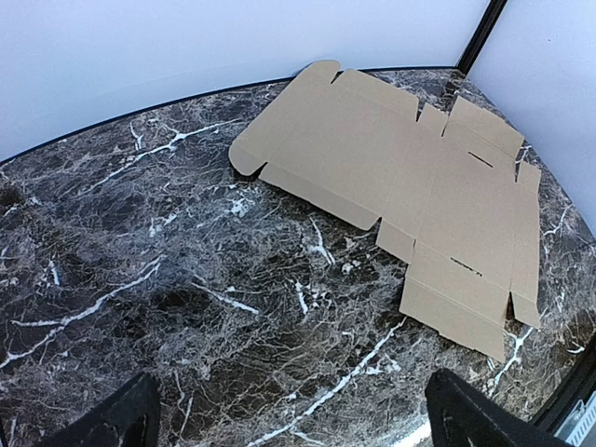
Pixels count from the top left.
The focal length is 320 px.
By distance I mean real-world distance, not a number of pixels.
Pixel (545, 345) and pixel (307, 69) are 26 inches apart.
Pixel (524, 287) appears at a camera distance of 16 inches.
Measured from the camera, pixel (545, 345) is 14 inches away.
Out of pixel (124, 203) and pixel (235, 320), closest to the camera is pixel (235, 320).
